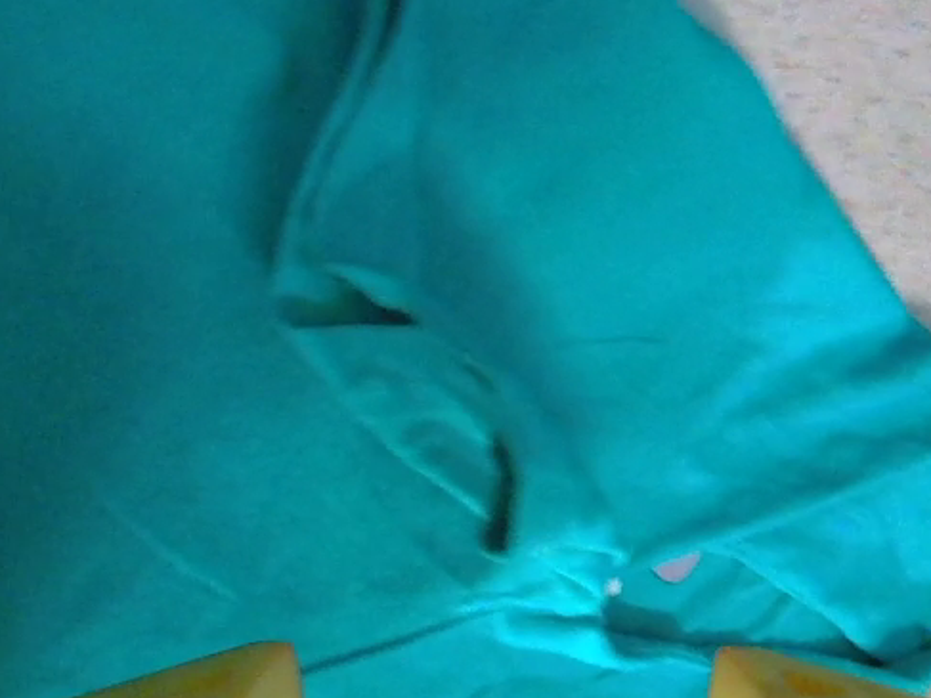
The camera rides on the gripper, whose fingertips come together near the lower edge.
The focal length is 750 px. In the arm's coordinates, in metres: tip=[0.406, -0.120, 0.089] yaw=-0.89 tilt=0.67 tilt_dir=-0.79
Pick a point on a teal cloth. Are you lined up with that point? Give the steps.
Teal cloth: at (354, 306)
Where the gripper would land if it went straight down: (273, 469)
Error right in the image ≈ 0.019 m
Error up in the image ≈ 0.031 m
Image right, in the arm's axes = (cos(yaw), sin(yaw)) = (cos(-0.89), sin(-0.89)) = (0.629, -0.777)
Image up, in the arm's axes = (-sin(yaw), cos(yaw)) = (0.777, 0.629)
Move = error right * image right + error up * image up = 0.019 * (0.629, -0.777) + 0.031 * (0.777, 0.629) = (0.036, 0.005) m
Target = tip + move = (0.406, -0.120) + (0.036, 0.005) = (0.442, -0.115) m
Distance to move = sqrt(0.036^2 + 0.005^2) = 0.036 m
Lined up (within 0.02 m)? 0.036 >= 0.02, so no
